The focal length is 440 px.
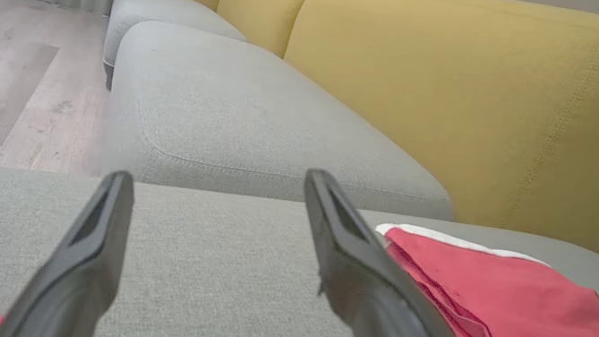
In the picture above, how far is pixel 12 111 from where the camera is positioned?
1213 mm

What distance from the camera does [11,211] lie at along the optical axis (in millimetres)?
283

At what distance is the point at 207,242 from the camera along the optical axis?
13.09 inches

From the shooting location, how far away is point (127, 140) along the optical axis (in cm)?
62.1

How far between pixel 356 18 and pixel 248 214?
1001 millimetres

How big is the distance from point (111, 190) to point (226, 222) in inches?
11.56

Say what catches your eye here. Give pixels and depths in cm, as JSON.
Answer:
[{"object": "folded garment", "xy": [503, 308], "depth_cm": 30.2}]

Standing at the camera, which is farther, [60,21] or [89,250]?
[60,21]

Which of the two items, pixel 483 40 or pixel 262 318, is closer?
pixel 262 318

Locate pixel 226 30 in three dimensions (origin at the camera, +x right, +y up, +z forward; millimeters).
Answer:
(-307, 586, 1811)

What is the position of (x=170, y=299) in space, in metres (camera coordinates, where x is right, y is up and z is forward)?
(-0.078, -0.080, 0.260)

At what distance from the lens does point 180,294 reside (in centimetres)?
26.7

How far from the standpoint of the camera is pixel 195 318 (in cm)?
25.4

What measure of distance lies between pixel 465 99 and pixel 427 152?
0.12m

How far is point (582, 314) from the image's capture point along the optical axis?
12.66 inches

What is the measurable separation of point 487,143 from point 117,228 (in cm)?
82.0

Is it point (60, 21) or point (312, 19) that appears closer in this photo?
point (312, 19)

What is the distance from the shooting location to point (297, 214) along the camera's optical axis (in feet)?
1.47
